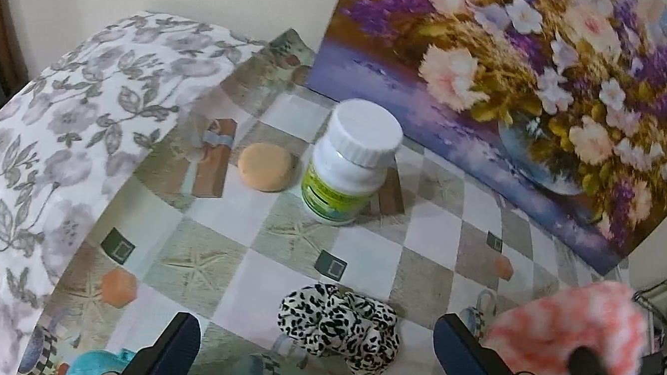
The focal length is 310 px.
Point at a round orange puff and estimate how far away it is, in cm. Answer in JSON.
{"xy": [265, 166], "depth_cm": 26.5}
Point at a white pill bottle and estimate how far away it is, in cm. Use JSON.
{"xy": [348, 161], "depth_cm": 20.0}
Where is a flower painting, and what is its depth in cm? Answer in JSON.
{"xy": [516, 54], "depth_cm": 23.6}
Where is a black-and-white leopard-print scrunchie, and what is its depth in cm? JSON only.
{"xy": [341, 331], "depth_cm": 20.0}
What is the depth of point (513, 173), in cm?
32.9
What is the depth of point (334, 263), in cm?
25.6
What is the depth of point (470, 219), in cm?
31.7
